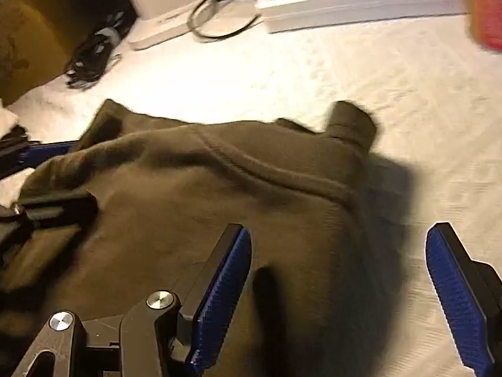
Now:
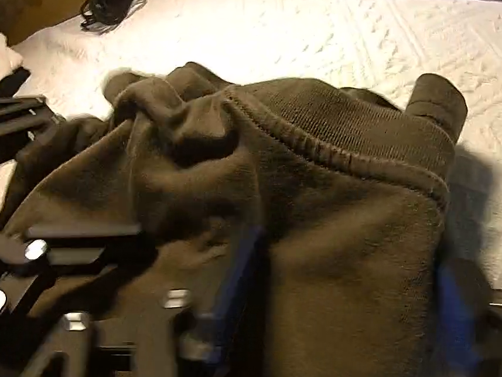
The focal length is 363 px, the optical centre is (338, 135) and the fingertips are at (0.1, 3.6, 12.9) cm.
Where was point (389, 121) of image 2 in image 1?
[305, 143]
